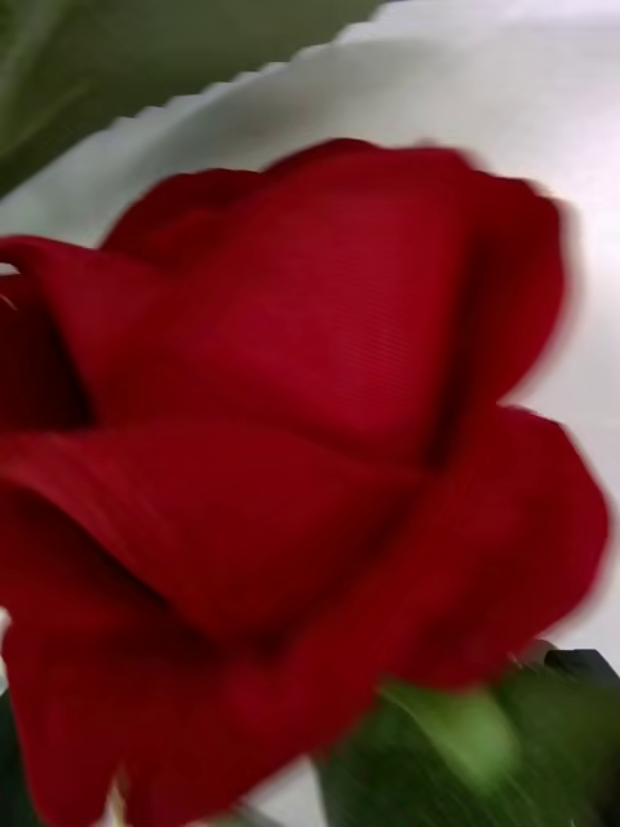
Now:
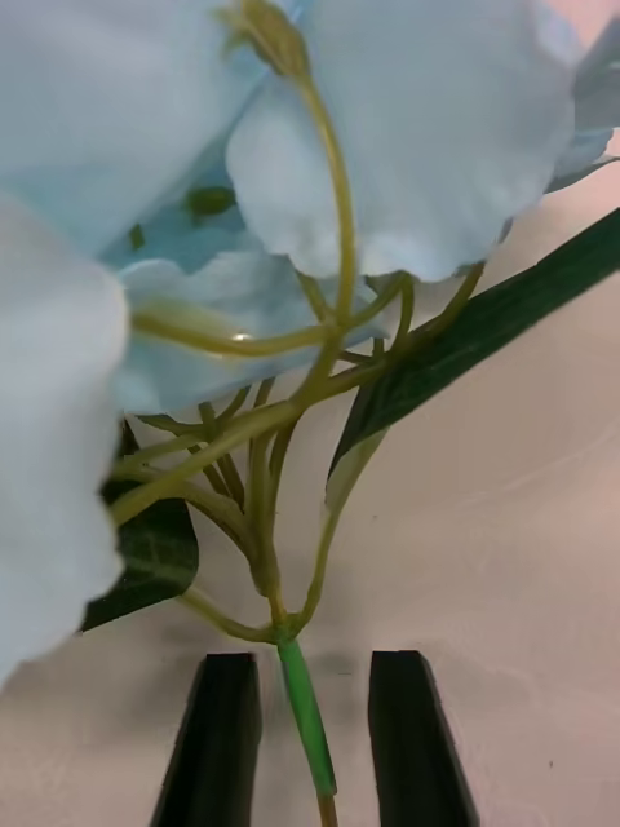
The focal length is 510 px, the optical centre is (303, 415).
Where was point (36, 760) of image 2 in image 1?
out of view
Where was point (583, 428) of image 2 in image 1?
out of view
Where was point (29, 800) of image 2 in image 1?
out of view
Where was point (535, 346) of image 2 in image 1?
out of view
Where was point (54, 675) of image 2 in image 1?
out of view
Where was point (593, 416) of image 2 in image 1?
out of view
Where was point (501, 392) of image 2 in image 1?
out of view
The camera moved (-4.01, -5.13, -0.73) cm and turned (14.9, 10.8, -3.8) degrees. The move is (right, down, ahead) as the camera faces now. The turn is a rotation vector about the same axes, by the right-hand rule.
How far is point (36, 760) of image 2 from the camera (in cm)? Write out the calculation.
Match in image 1: out of view, so can't triangulate
Depth by eye ≈ 10.6 cm
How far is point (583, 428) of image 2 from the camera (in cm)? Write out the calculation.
Match in image 1: out of view, so can't triangulate
Depth by eye ≈ 11.5 cm
